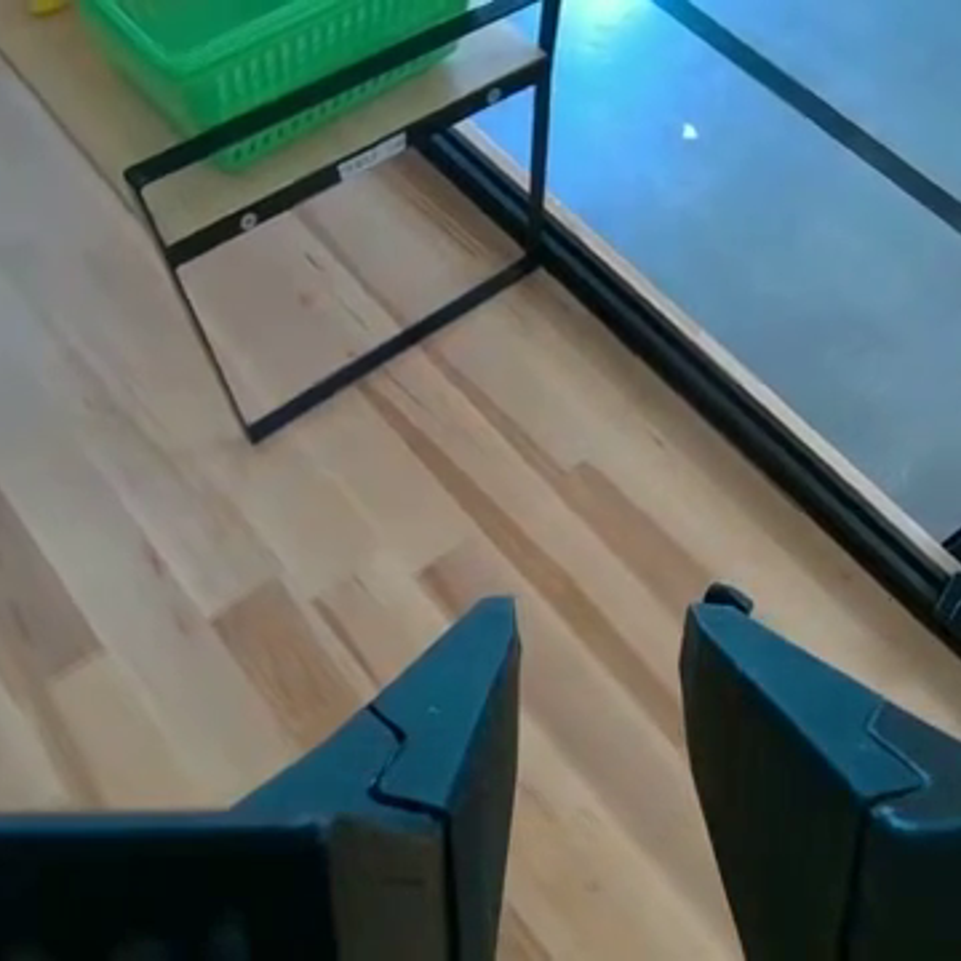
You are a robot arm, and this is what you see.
does the gripper need to shift left to line up with the bright green basket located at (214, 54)
Yep.

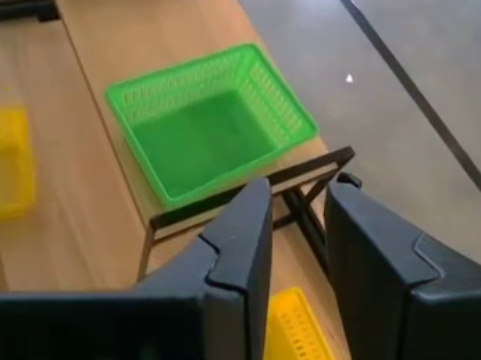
does the gripper need to shift left to line up with the green basket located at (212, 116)
Yep.

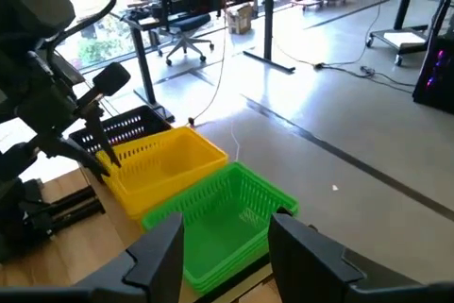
does the gripper need to shift left to line up with the yellow basket located at (169, 159)
Yep.

